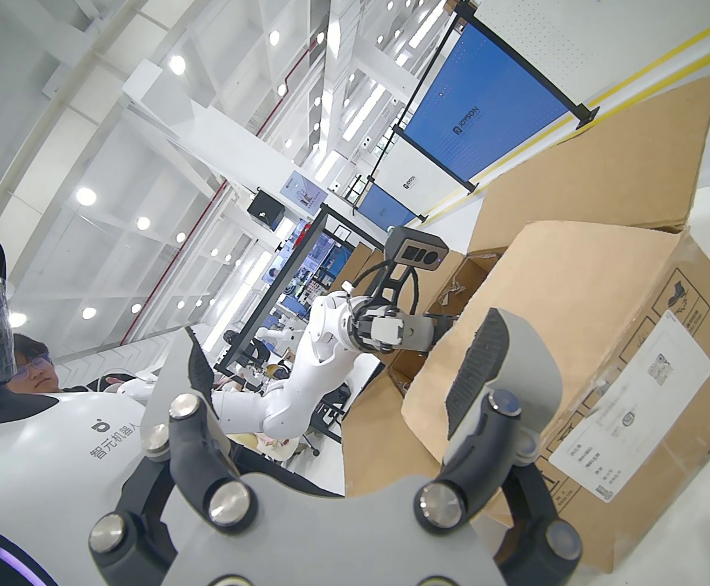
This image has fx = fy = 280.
Between point <39, 459> and point <648, 403>, which is further from where the shot was taken? Tell me briefly. Point <39, 459>.
Between point <565, 262> and point <67, 160>, which is further from where the shot was taken? Tell me briefly. Point <67, 160>.
Between point <249, 267> and point <408, 235>, which is further from where the shot was taken? Tell me briefly. Point <249, 267>.
